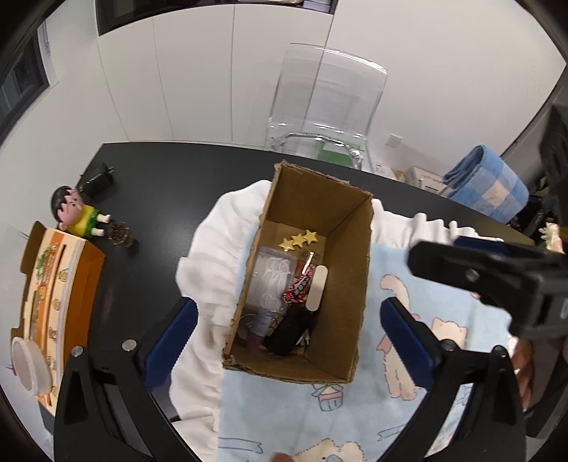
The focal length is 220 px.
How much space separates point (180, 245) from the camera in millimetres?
313

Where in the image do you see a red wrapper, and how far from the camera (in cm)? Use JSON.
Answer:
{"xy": [298, 286], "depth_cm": 26.6}

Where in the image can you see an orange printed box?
[53, 291]

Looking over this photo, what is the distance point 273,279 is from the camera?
0.288 metres

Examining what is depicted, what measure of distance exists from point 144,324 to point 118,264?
11.3 centimetres

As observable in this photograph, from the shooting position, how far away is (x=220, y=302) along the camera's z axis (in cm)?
27.2

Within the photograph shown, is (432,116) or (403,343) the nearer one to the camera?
(403,343)

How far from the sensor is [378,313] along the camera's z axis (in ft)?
1.010

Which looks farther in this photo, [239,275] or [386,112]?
[386,112]

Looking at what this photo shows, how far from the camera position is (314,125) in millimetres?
882

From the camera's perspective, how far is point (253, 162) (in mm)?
406

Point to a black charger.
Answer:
(98,181)

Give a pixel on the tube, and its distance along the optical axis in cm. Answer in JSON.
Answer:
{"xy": [261, 325], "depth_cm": 23.9}

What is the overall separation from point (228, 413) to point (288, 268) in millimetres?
224

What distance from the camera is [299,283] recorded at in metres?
0.268

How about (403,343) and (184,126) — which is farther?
(184,126)

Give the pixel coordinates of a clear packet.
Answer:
[272, 281]

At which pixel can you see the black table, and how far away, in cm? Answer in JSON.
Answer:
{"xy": [167, 171], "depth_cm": 37.0}

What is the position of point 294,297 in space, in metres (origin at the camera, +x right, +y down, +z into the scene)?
(0.006, 0.077, 0.261)

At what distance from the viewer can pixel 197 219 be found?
1.105 feet

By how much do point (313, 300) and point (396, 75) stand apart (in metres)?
1.114

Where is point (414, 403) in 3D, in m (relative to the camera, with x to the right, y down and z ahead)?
(0.215, 0.290, 0.243)

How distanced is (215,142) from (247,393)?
1.421 m
